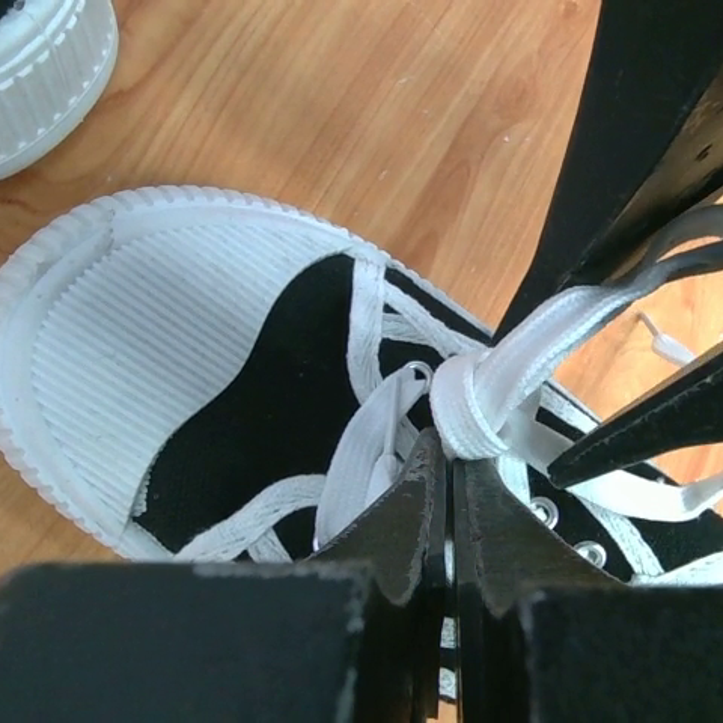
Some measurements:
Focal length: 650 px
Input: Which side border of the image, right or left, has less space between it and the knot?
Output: Right.
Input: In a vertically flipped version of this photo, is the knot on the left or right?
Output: Right.
